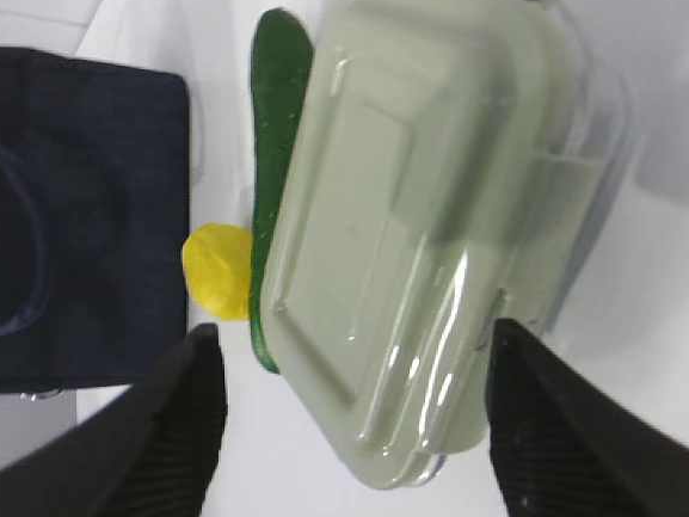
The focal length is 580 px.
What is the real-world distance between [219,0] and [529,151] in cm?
35.3

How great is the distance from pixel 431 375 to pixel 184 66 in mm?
403

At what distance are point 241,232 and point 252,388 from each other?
10.0 cm

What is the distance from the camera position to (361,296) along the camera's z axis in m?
0.172

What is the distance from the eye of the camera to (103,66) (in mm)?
437

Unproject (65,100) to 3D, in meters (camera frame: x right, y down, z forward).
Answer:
(-0.200, -0.113, 0.425)

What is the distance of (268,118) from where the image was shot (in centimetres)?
27.1

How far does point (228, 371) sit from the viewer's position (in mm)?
406

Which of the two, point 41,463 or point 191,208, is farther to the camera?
point 191,208

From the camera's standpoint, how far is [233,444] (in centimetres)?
40.1

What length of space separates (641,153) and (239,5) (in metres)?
0.303

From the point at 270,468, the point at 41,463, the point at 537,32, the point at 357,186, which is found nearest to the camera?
the point at 41,463

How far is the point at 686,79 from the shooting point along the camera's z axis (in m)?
0.150

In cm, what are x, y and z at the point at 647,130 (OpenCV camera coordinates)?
(8.3, -3.5, 15.9)

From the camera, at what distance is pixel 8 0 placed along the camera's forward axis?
734 mm

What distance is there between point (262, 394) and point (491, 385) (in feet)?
0.882

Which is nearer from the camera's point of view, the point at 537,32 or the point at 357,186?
the point at 537,32

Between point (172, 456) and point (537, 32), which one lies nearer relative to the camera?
point (172, 456)

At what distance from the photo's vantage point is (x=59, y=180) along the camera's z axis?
0.423m

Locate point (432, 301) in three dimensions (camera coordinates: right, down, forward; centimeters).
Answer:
(2.2, 1.1, 14.8)

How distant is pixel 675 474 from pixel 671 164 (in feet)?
0.362

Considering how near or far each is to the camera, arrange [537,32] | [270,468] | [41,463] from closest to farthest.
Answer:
[41,463], [537,32], [270,468]

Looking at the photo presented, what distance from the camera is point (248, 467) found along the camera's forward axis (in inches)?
15.06
